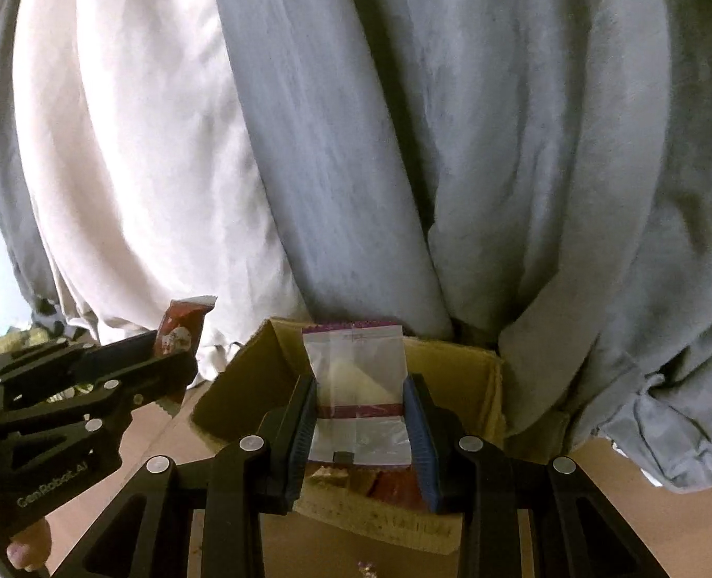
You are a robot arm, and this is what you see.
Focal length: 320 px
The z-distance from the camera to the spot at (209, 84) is 22.4 cm.
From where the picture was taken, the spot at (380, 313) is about 28.7 cm away.
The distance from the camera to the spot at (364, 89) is 15.9 cm.
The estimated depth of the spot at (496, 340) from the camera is 26.6 cm.
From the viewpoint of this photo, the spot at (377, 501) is 15.6 cm away.
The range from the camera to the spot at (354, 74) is 15.4 cm.
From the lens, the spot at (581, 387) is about 22.1 cm away.
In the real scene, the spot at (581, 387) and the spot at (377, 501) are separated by 20.0 cm, point to point.
